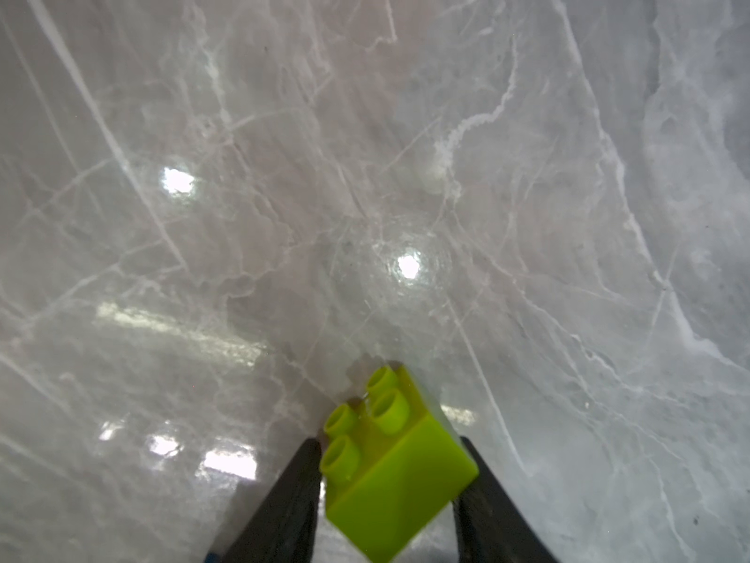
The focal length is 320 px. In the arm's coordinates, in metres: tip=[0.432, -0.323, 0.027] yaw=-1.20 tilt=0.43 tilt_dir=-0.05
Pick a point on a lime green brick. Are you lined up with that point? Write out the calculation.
Lime green brick: pixel (396, 466)
Where the gripper would land: (388, 455)
Error right in the image ≈ -0.002 m
Error up in the image ≈ 0.011 m (measured parallel to the ground, though from here the point appears below the landing spot)
Image right, in the arm's axes = (cos(yaw), sin(yaw)) = (cos(-1.20), sin(-1.20)) = (0.362, -0.932)
Image up, in the arm's axes = (-sin(yaw), cos(yaw)) = (0.932, 0.362)
Move = error right × image right + error up × image up = -0.002 × (0.362, -0.932) + 0.011 × (0.932, 0.362) = (0.010, 0.006) m
Goal = tip + move = (0.432, -0.323) + (0.010, 0.006) = (0.442, -0.317) m
Distance to move = √(0.010² + 0.006²) = 0.012 m
Lined up (within 0.02 m)? 0.012 < 0.02, so yes
